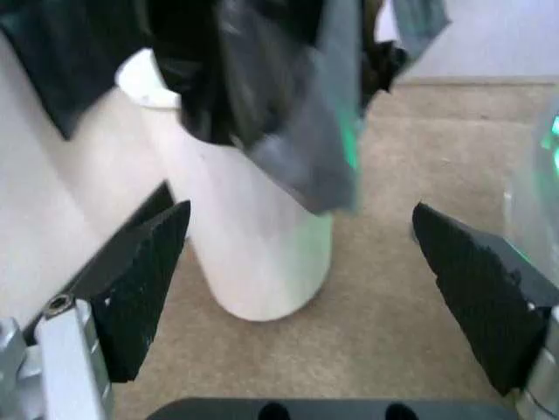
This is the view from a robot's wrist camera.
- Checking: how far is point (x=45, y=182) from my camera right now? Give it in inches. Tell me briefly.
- The distance between the lens and point (x=45, y=182) is 15.7 in.
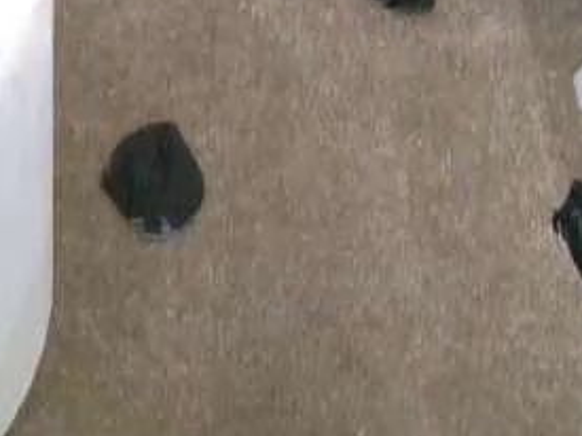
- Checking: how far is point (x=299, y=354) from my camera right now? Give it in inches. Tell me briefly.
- The distance between the lens and point (x=299, y=354) is 16.7 in.
